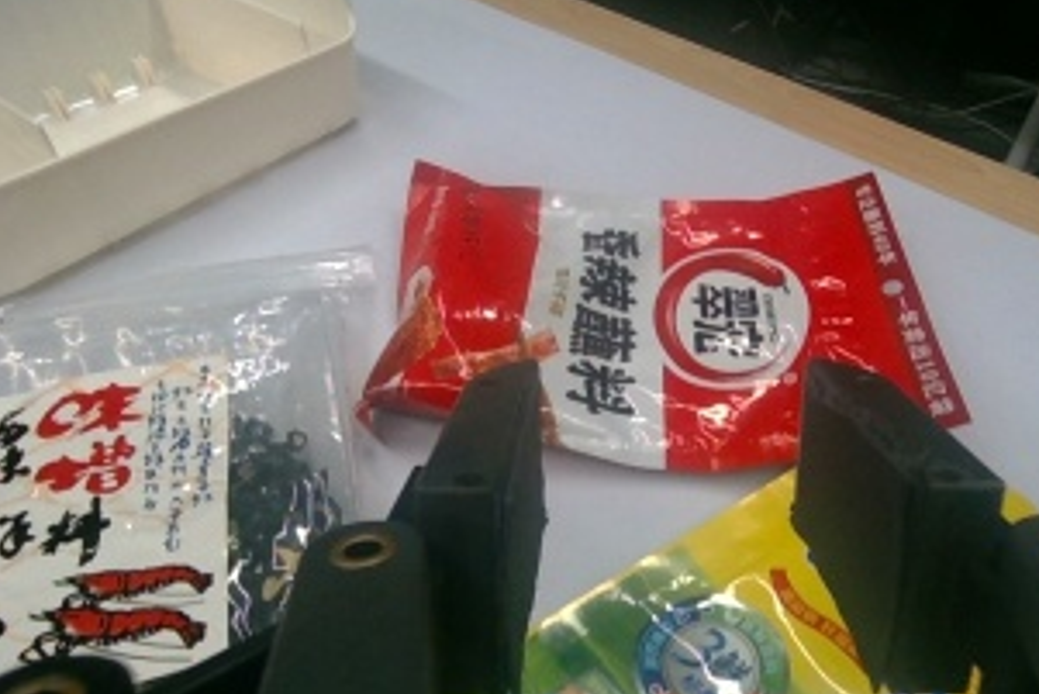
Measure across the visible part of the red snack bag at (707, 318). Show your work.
Physical span ≈ 20.0 cm
Opposite edges: (400, 312), (928, 324)
Span in pixels = sqrt((928 - 400)^2 + (324 - 312)^2) = 528 px
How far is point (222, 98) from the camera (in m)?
0.34
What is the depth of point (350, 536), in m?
0.07
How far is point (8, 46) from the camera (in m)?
0.37
